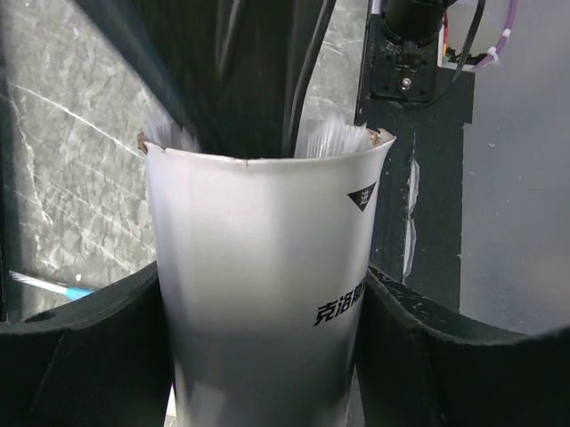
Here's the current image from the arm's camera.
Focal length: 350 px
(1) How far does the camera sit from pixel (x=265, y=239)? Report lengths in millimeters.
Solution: It's roughly 73 millimeters from the lens.
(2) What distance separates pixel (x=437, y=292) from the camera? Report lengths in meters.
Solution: It's 0.332 meters away.
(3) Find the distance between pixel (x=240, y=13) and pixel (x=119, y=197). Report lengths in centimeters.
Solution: About 33.9 centimeters apart.
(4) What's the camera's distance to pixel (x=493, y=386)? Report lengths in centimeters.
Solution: The depth is 4.9 centimeters.
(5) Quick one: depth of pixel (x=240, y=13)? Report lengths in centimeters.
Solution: Close to 7.5 centimeters.
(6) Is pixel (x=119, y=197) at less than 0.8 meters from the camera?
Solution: Yes.
